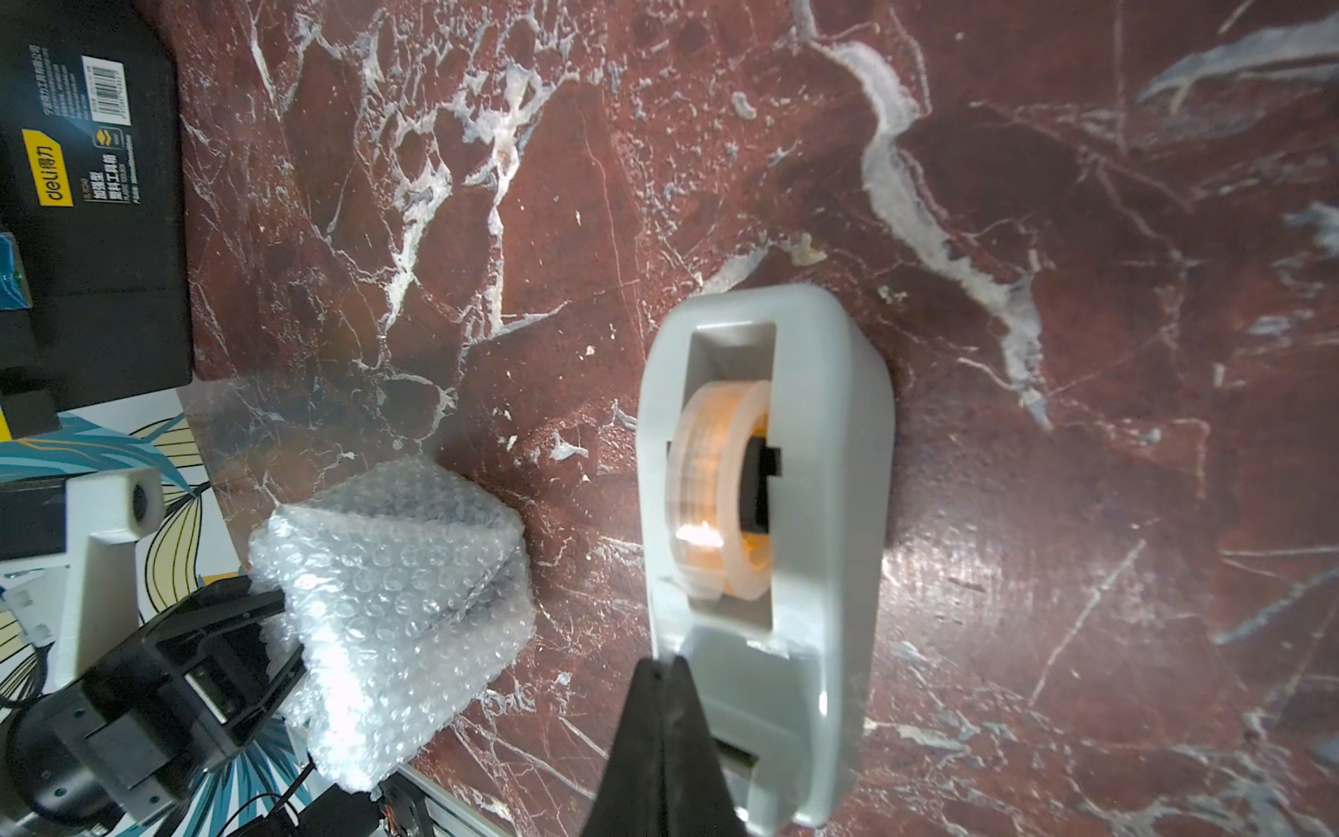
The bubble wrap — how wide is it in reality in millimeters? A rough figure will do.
Somewhere near 136 mm.

